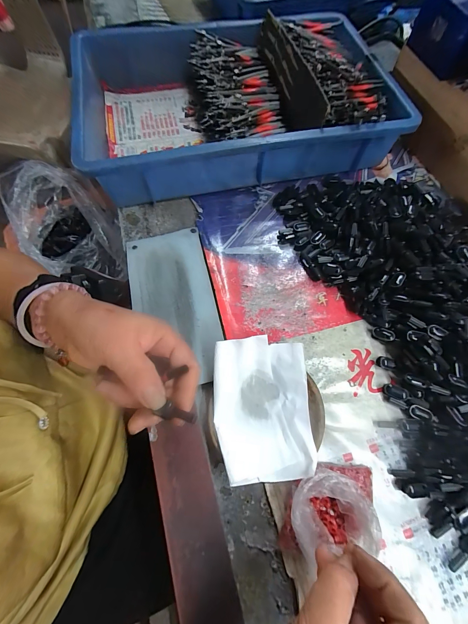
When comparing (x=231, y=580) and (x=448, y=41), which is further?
(x=448, y=41)

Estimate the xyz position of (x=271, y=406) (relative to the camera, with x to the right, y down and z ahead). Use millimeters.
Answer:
(40, 96, 272)

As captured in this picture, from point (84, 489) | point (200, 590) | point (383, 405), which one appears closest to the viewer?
point (200, 590)

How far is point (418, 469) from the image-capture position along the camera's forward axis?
242 millimetres

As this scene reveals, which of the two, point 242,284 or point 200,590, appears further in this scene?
point 242,284

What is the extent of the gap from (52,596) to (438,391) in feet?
1.49

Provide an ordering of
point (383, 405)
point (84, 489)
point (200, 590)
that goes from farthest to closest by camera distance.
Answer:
1. point (84, 489)
2. point (383, 405)
3. point (200, 590)

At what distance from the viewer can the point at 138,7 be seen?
607mm

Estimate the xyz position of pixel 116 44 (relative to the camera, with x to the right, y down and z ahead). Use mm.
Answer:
(-186, -429, 435)

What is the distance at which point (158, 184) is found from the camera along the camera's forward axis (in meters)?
0.34

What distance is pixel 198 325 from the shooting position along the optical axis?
30.6cm

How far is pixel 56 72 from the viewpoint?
939mm

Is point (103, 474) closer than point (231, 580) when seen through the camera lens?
No

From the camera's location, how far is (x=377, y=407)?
10.91 inches

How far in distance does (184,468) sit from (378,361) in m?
0.23

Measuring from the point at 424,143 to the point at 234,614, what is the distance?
25.26 inches

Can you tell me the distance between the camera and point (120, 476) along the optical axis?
0.35 m

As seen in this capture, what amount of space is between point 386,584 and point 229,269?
0.984ft

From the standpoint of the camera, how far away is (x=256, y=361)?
27.8 centimetres

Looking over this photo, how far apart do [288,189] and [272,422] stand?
1.026 feet

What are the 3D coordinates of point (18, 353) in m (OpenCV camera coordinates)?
(-0.212, 0.041, 0.279)

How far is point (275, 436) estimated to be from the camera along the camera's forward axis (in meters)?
0.26

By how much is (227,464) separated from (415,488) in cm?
17.6
